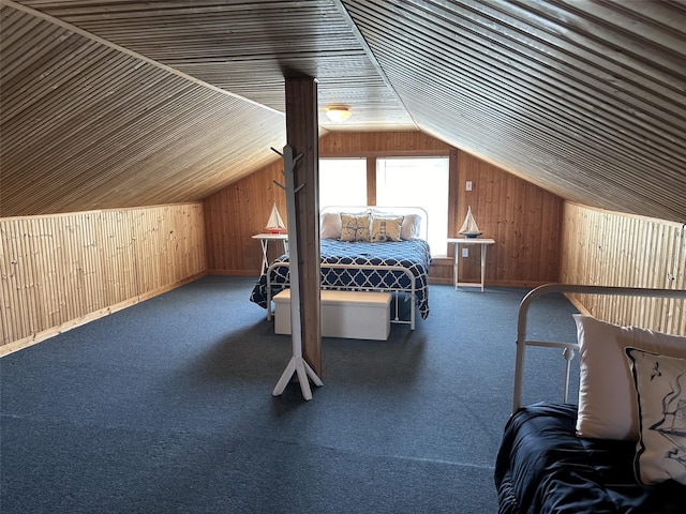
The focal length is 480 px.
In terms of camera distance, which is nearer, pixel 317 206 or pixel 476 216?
pixel 317 206

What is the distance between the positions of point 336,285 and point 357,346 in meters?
0.71

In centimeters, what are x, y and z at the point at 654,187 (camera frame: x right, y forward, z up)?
(154, 238, 34)

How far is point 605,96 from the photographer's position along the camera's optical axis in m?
1.54

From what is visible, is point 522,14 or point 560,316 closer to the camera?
point 522,14

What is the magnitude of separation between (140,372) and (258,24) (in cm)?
259

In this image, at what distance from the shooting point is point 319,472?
2.32 m

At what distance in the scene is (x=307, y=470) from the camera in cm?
233

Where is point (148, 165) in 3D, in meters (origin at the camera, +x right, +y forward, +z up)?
(-1.84, 4.55, 0.87)

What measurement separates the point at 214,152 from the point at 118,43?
2696mm

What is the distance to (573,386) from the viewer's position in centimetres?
322

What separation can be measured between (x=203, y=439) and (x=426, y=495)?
123 cm

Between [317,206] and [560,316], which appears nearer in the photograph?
[317,206]

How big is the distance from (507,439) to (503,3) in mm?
1519

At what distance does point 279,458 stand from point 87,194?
10.6 feet

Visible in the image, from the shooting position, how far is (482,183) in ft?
20.2

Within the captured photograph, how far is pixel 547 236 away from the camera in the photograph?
19.9 ft

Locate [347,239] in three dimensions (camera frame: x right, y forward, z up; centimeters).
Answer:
(6, 585, 22)

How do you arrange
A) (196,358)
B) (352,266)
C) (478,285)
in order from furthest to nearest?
(478,285), (352,266), (196,358)

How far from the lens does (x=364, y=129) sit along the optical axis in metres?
6.19

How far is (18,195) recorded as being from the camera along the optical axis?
12.0 ft

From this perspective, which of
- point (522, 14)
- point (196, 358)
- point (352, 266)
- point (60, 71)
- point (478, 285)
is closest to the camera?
point (522, 14)

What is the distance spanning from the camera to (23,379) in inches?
133
